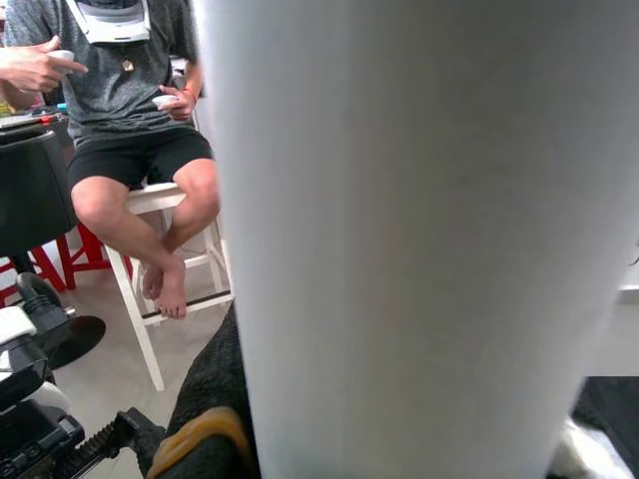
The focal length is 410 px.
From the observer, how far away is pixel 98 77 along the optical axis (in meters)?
1.00

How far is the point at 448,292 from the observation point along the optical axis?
0.04 m

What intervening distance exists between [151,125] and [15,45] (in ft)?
1.04

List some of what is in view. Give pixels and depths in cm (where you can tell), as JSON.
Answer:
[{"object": "white stool", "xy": [141, 334]}, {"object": "person", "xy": [141, 120], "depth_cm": 107.7}]

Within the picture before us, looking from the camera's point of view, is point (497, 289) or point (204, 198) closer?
point (497, 289)

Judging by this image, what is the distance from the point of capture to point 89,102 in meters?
1.02

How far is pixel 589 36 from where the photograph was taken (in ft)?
0.11

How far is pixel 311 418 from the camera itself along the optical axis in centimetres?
5.7

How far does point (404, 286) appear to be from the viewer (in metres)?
0.04

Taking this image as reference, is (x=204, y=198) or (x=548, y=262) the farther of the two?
(x=204, y=198)

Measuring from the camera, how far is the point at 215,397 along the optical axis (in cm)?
6.3

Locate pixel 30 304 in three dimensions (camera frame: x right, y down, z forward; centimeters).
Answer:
(-13.7, 3.3, 18.8)

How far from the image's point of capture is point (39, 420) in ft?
0.62

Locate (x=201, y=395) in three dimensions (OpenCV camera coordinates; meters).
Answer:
(-0.019, 0.025, 0.063)

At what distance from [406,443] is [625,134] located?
0.148ft

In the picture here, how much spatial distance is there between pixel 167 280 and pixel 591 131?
130.8 centimetres

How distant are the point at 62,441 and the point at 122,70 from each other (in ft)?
3.42

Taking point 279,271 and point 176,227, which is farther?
point 176,227
